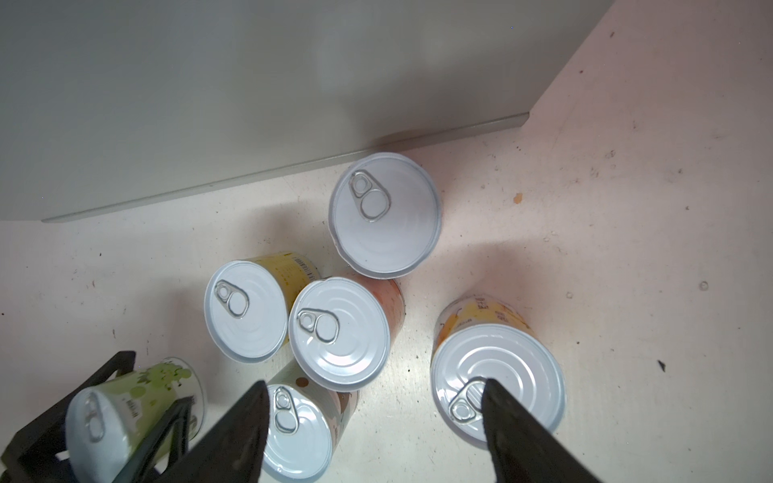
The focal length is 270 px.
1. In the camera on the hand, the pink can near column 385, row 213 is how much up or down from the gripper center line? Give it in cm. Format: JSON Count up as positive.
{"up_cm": 2.5}
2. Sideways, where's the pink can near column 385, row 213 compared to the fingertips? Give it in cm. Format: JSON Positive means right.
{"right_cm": 1.1}
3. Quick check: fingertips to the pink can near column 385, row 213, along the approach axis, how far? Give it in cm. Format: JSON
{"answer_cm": 9.9}
